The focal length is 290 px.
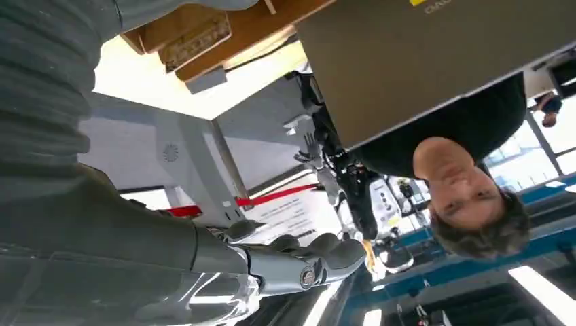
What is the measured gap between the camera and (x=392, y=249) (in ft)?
7.403

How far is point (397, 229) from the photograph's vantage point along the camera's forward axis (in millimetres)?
2149

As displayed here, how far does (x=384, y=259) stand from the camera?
2266mm

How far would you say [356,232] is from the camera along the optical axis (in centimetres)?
201.7
